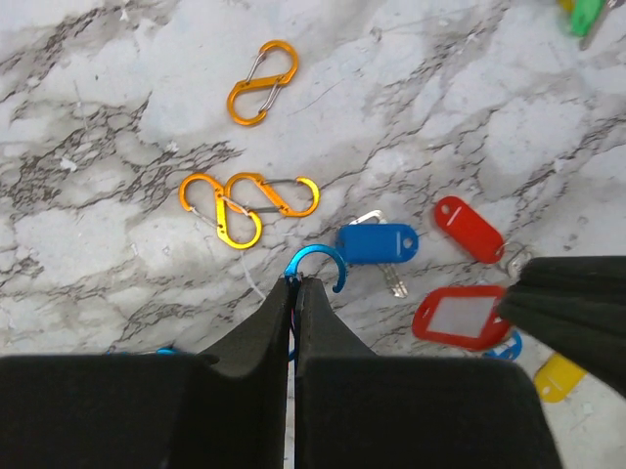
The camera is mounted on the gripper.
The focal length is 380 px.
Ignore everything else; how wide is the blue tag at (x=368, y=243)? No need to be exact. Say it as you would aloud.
two centimetres
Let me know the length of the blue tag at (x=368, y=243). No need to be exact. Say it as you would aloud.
five centimetres
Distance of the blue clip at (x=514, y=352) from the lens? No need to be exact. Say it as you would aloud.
twenty-two centimetres
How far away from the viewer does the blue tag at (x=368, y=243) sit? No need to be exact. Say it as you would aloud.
twenty-one centimetres
